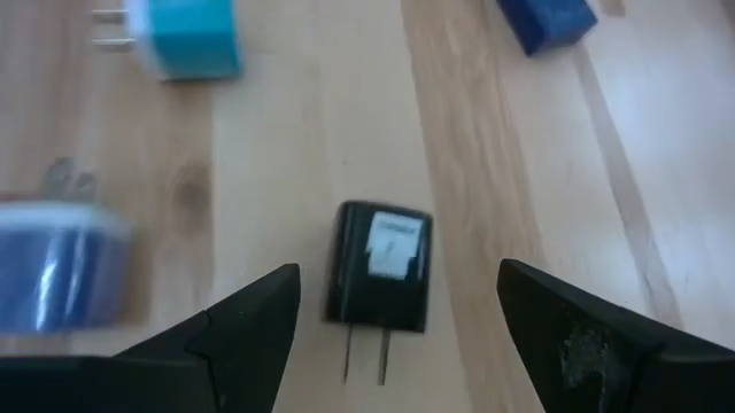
<question>Tell me the distance from the viewpoint to the black plug at (381,264).
Options: 19 cm | 4 cm | 7 cm | 11 cm</question>
<answer>11 cm</answer>
<question>Tell me the distance from the viewpoint to the teal plug at (188,33).
Options: 20 cm | 13 cm</question>
<answer>13 cm</answer>
<question>Tell me the distance from the viewpoint to the surface at (293,201).
Options: 27 cm | 15 cm | 8 cm</question>
<answer>15 cm</answer>
